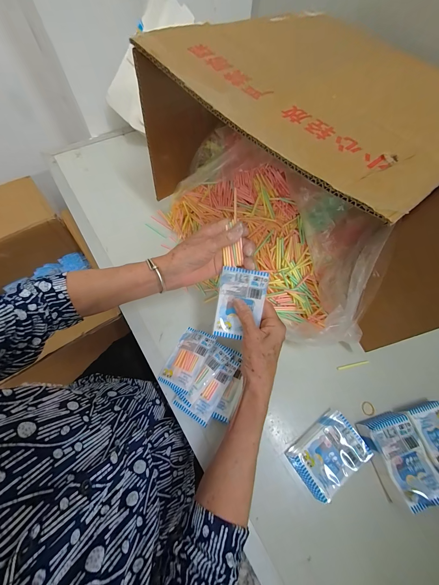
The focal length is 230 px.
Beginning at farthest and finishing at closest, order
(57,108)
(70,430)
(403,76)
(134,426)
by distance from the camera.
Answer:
(57,108) > (403,76) > (134,426) > (70,430)

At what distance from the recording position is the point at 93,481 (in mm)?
232

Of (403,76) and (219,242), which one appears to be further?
(403,76)

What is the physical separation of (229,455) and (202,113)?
556mm

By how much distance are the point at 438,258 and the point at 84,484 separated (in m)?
0.444

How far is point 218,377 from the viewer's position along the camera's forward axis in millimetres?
370

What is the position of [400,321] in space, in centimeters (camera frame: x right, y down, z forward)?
(24.5, 3.9, 31.5)

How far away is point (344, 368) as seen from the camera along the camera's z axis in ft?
1.356

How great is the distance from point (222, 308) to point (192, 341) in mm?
98

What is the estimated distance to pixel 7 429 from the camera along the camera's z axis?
7.99 inches

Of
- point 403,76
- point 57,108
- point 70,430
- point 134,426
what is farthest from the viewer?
point 57,108

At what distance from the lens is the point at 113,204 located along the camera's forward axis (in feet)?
1.784

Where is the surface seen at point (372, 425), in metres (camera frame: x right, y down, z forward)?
(0.238, 0.207, 0.360)

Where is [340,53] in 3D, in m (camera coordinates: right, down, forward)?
(0.192, -0.378, 0.367)

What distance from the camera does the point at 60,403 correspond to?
10.95 inches

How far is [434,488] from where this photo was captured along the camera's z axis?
0.320 m

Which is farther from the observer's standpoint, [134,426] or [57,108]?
[57,108]

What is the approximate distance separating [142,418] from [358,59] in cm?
67.5

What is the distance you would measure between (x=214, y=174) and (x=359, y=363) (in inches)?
18.25

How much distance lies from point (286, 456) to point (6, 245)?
2.677ft

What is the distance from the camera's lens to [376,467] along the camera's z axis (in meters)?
0.351

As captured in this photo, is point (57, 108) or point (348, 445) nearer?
point (348, 445)

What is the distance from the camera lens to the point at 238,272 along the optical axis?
335 millimetres
